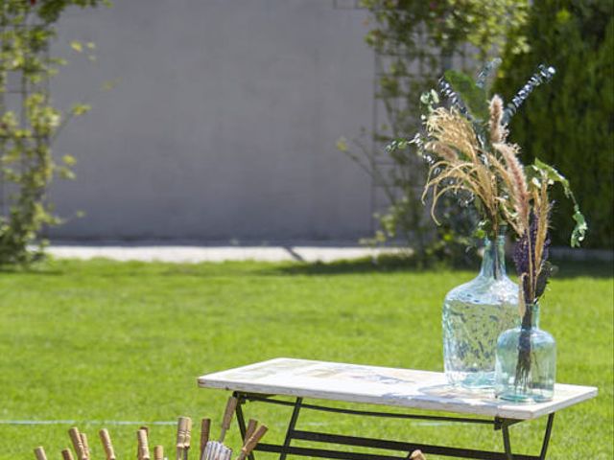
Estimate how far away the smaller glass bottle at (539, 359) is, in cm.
574.0
